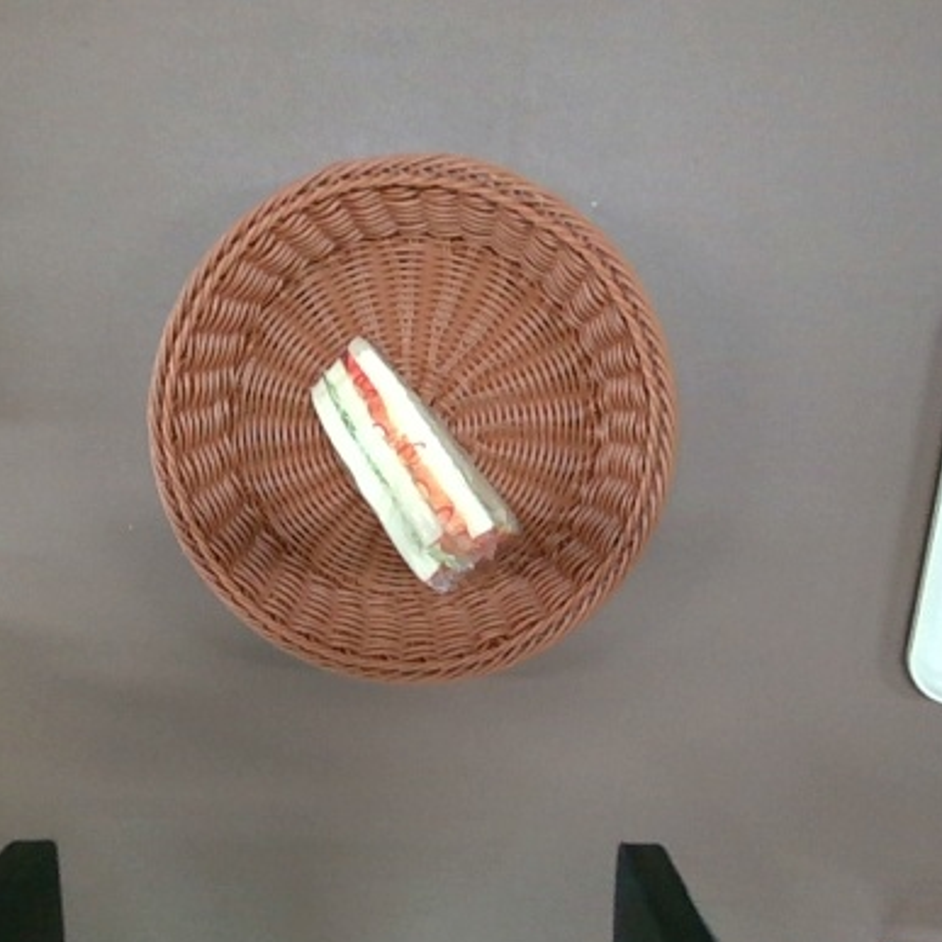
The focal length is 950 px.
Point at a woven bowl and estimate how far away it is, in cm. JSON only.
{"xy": [509, 312], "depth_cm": 54.7}
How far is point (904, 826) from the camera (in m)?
0.636
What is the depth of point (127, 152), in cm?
54.6
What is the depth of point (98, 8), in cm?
52.9
